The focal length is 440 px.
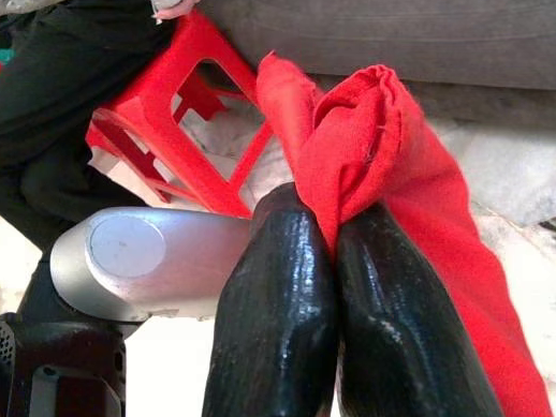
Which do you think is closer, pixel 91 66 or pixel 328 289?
pixel 328 289

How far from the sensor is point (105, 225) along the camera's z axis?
1.030 ft

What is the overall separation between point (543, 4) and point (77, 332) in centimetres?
70.4

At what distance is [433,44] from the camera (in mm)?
730

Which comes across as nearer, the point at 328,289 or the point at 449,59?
the point at 328,289

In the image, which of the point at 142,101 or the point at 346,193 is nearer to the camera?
the point at 346,193

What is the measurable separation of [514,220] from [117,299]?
0.834 metres

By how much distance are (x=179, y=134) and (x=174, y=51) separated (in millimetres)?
157

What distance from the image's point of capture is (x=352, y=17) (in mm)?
787

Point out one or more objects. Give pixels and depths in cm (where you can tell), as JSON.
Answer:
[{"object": "person", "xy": [52, 80]}, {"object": "red stool", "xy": [160, 106], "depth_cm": 84.8}]

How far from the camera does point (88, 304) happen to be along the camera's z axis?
1.020 feet

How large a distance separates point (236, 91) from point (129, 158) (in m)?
0.318

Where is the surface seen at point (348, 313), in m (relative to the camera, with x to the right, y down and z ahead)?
(0.010, 0.015, 0.060)

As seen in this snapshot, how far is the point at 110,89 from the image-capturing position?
0.802 metres

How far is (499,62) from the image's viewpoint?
0.701 meters

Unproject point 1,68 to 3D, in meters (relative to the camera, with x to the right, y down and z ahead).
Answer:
(-0.452, -0.230, 0.737)

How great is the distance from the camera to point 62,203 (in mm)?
826

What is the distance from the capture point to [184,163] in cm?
91.4
